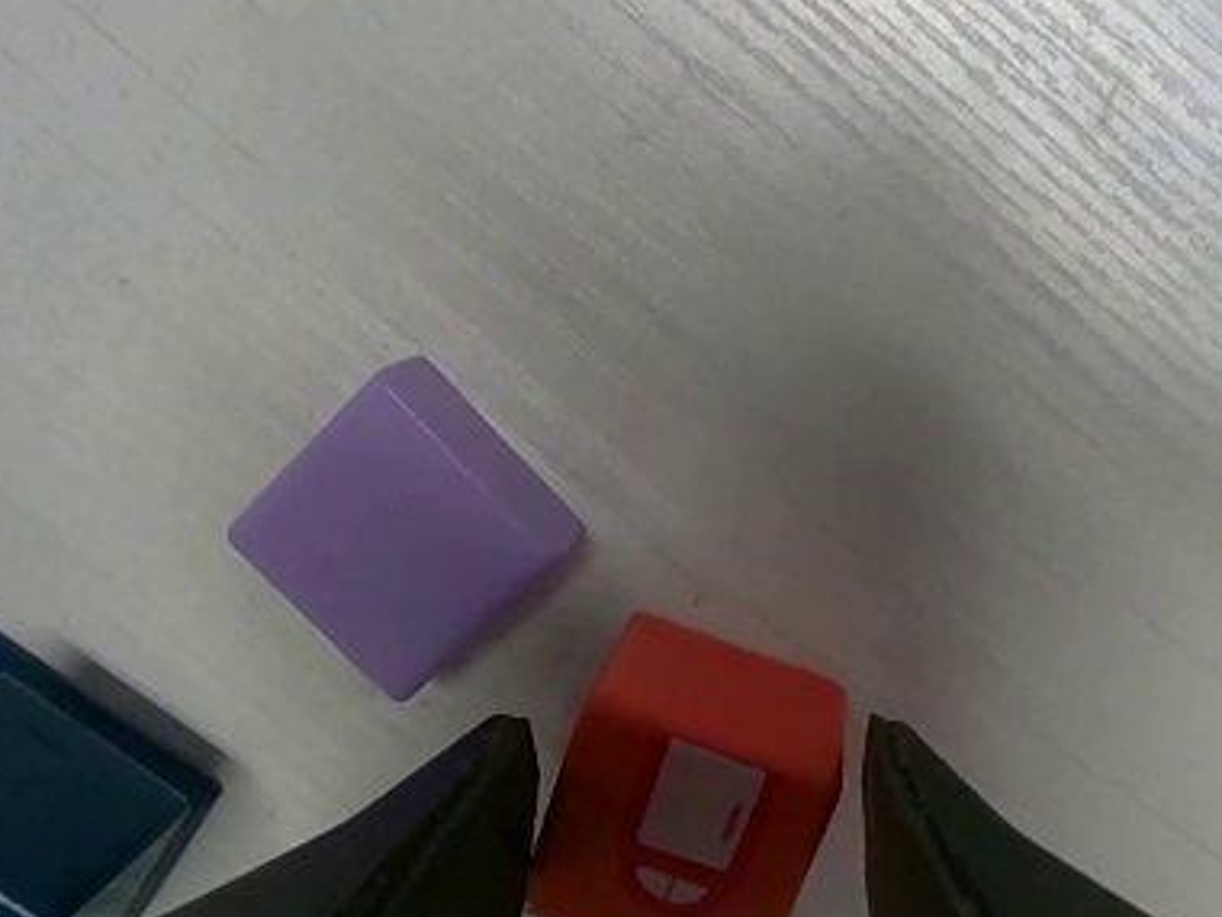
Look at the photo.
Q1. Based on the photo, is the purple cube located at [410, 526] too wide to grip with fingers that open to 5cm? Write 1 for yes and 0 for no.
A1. 0

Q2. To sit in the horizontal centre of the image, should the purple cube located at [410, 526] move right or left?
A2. right

